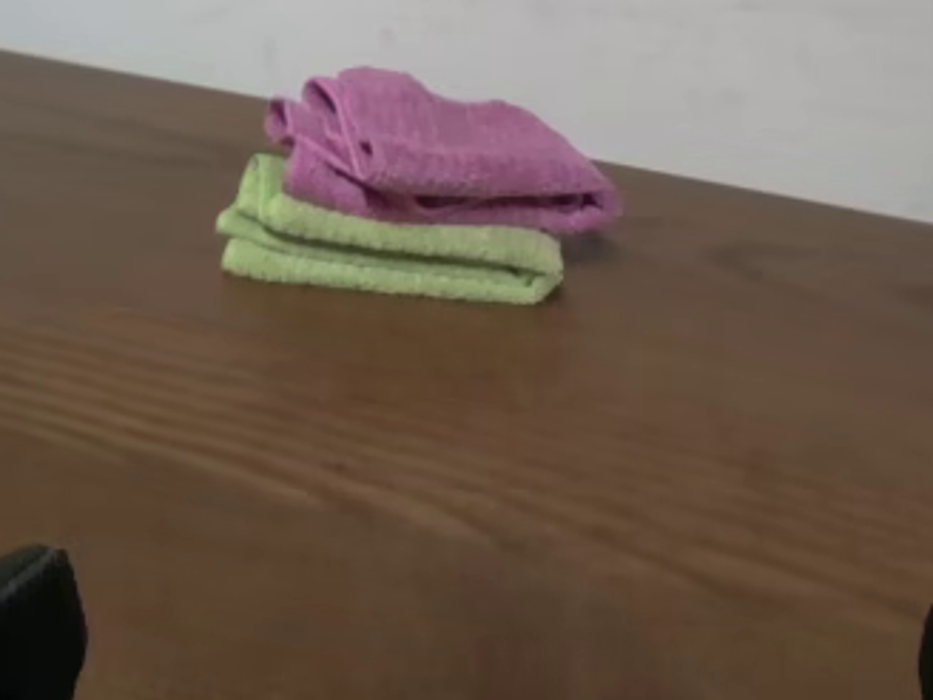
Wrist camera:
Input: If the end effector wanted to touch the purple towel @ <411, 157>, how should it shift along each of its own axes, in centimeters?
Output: 3.9 centimeters left / 6.5 centimeters down / 33.0 centimeters forward
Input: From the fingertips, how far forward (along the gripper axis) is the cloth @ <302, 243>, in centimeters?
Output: ~32.7 centimeters
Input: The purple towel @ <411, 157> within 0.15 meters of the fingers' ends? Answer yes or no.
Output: no
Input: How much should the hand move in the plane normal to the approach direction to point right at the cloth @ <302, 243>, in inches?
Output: 3.6 inches left / 4.2 inches down
